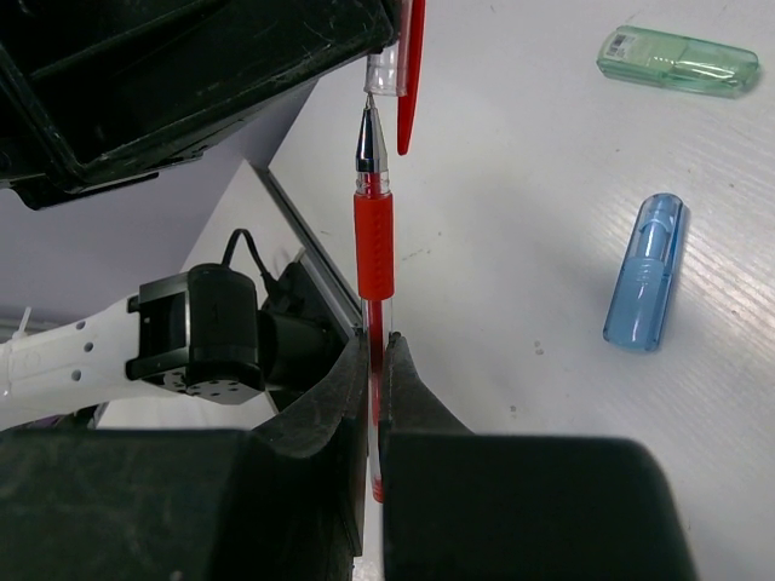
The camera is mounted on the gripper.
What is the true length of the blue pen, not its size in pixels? Looks like 0.08 meters.
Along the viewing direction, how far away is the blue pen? It's 0.24 meters away.
